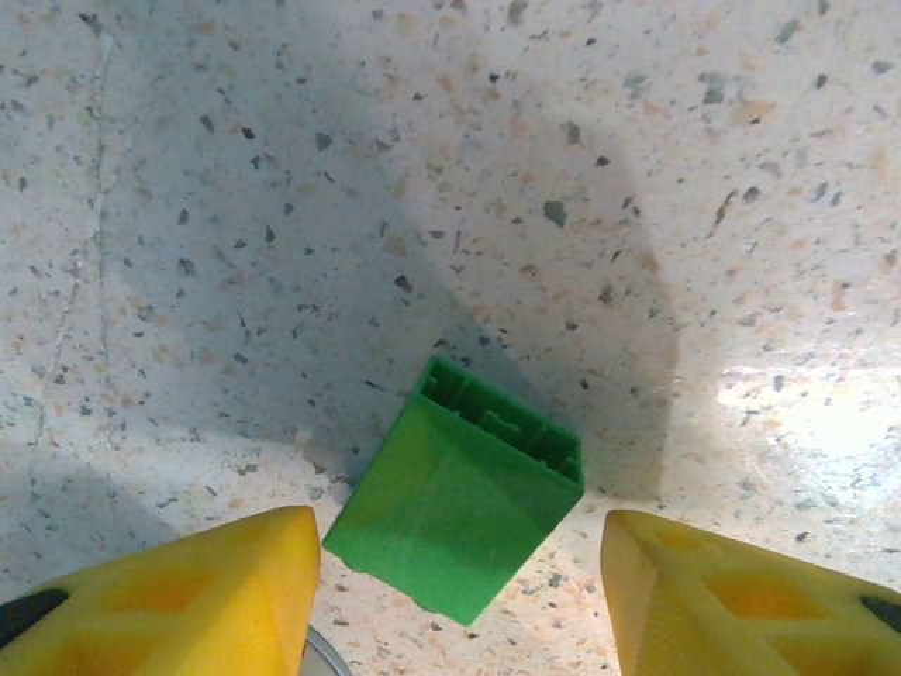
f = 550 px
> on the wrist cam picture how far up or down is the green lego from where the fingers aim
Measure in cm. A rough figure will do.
A correction of 1 centimetre up.
